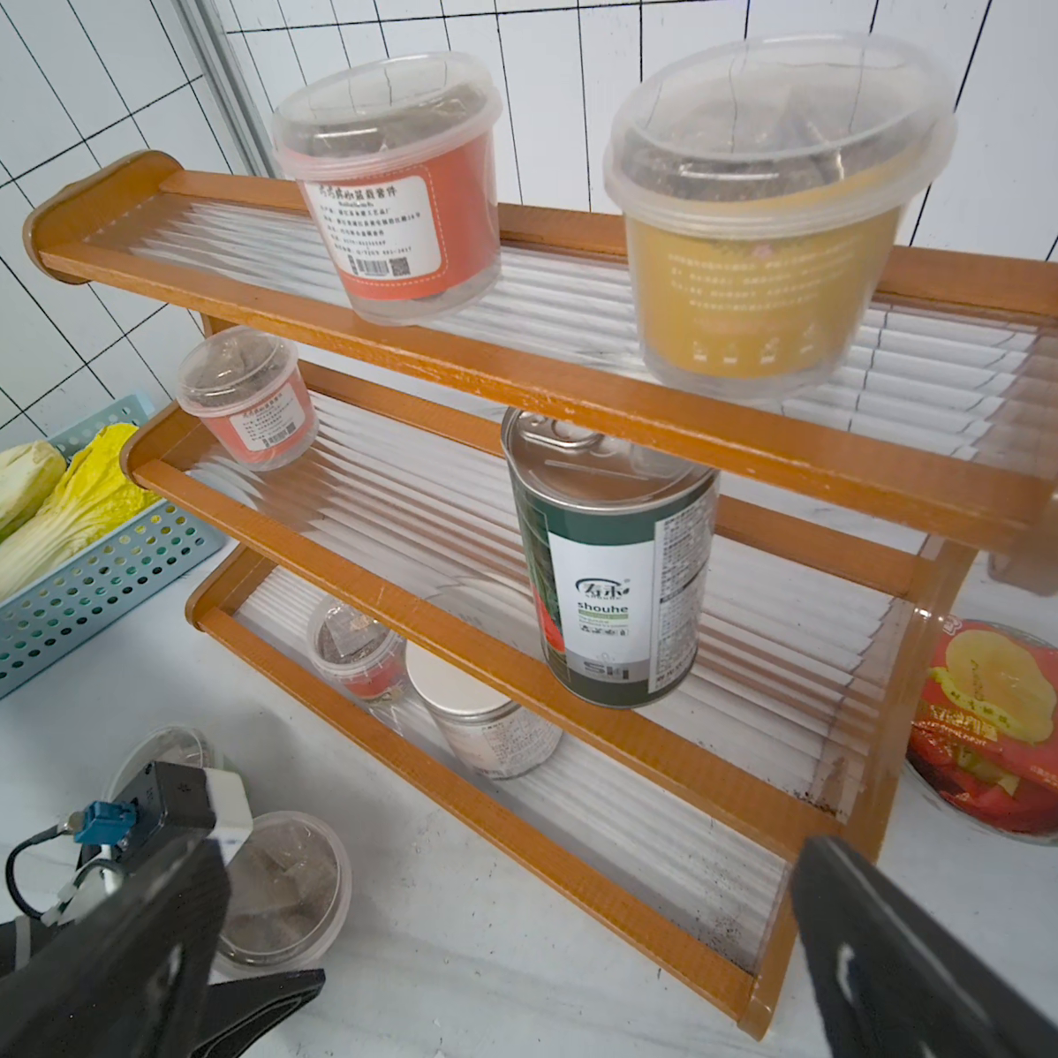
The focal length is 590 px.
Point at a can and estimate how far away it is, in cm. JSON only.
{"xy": [499, 737], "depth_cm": 34.8}
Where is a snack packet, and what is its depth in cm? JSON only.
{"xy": [1017, 700], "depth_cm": 32.8}
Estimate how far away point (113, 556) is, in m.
0.53
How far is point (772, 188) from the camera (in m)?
0.13
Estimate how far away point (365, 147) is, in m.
0.18
